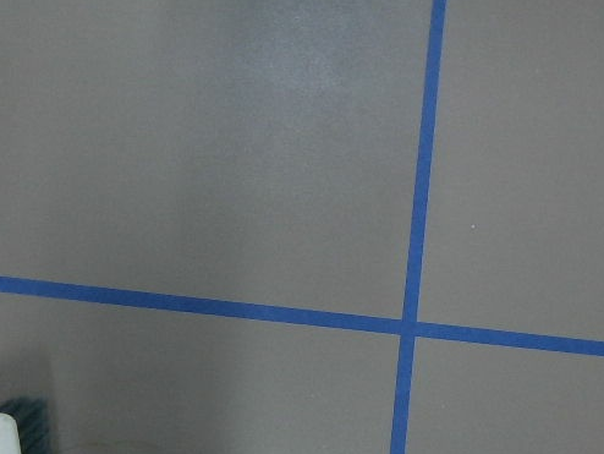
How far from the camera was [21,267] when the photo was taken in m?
0.363

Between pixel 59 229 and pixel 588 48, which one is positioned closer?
pixel 59 229

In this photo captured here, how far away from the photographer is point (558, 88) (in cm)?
39.5

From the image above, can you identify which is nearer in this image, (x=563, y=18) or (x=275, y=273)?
(x=275, y=273)

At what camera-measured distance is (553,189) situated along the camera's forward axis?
38.6cm

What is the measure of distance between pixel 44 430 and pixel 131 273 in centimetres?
10.7

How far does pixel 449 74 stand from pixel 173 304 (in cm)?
24.3

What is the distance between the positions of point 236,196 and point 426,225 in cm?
12.8

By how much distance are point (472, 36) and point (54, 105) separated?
0.944ft

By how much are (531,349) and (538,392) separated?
28 mm

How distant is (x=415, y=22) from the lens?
396 millimetres

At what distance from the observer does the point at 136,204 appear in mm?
372

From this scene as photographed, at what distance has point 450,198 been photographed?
38.2cm

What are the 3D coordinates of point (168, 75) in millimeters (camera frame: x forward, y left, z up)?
(383, 89, 101)

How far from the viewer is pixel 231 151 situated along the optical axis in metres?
0.379

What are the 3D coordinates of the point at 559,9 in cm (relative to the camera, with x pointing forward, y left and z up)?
(40.3, -18.3, 15.5)

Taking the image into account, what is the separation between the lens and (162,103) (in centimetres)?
38.1

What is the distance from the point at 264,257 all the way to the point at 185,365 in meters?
0.085

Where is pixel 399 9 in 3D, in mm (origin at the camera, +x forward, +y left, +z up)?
(397, -68, 152)

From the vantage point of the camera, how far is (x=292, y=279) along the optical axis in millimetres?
371

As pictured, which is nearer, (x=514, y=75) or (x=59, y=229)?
(x=59, y=229)
